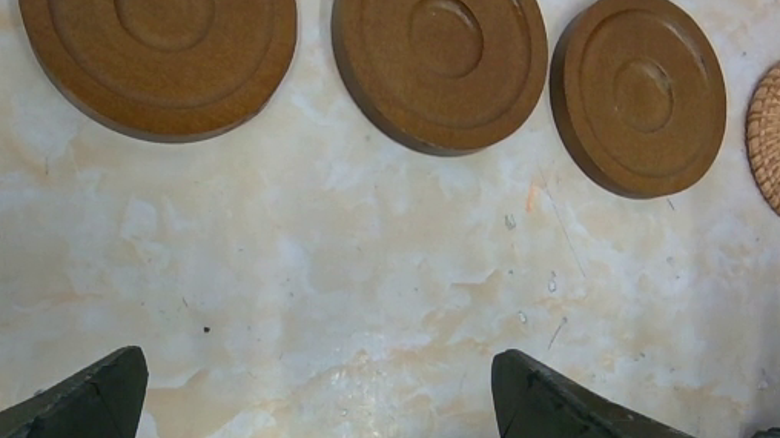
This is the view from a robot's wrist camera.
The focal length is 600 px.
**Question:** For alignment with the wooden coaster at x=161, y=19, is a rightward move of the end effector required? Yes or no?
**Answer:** no

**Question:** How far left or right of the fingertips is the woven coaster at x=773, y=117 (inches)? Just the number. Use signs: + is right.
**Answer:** +10.4

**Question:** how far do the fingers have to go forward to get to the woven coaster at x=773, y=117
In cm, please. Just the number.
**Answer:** 22.0

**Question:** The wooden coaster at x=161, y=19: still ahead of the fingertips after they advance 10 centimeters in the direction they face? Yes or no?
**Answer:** yes

